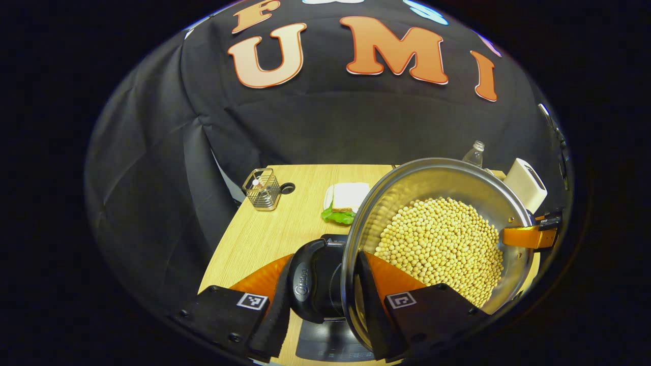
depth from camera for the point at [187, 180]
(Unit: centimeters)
50.5 centimeters
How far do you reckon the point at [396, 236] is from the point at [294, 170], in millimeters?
502 millimeters
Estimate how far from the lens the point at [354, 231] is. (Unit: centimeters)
12.9 centimeters
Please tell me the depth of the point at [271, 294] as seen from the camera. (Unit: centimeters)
7.2 centimeters
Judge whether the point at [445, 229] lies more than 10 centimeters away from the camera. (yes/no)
yes
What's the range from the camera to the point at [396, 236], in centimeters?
17.6 centimeters
